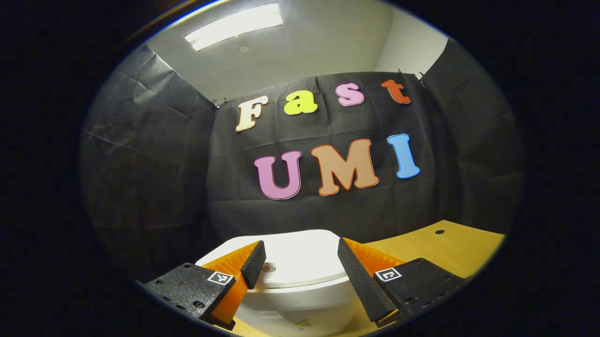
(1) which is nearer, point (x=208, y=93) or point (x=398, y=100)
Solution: Point (x=398, y=100).
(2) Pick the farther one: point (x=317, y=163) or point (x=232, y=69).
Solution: Point (x=232, y=69).
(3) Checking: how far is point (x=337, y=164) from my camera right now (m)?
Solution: 0.789m.
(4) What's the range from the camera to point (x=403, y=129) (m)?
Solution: 0.703m.
